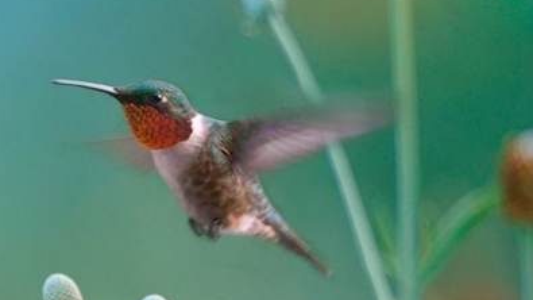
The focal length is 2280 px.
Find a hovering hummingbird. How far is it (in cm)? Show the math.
Location: (226, 156)
Edge pixels: (53, 83), (385, 120)
Apparent size = √((385 − 53)² + (120 − 83)²) = 334 px
Physical size ≈ 10.0 cm
Distance = focal length × physical size ÷ apparent size = 2280 × 10.0 ÷ 334 = 68.3 cm
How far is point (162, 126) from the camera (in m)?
0.653
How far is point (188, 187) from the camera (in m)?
0.671
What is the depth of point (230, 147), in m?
0.690
